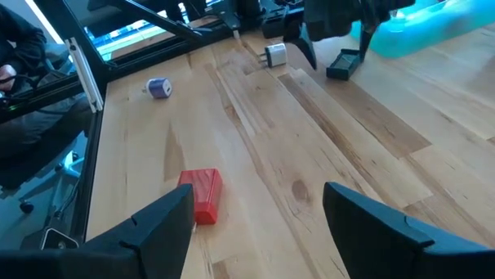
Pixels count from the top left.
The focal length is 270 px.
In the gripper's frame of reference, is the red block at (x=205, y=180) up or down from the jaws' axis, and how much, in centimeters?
8.1 centimeters down
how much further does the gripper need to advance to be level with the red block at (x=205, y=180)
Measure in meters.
0.166 meters
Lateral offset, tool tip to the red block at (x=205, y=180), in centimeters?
4.8 centimeters left
